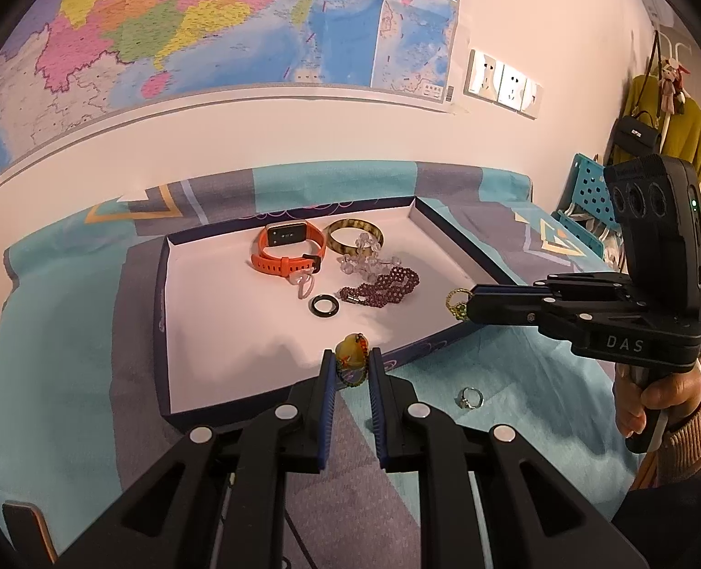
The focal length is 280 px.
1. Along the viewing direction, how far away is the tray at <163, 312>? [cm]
It's about 17.6 cm away.
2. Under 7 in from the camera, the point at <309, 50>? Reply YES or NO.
NO
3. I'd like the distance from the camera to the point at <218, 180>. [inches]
12.0 in.
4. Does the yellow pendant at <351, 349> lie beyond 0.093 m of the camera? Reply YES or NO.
YES
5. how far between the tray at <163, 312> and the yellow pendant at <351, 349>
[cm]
Around 15.0 cm.
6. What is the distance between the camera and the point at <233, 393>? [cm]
Around 16.3 cm.
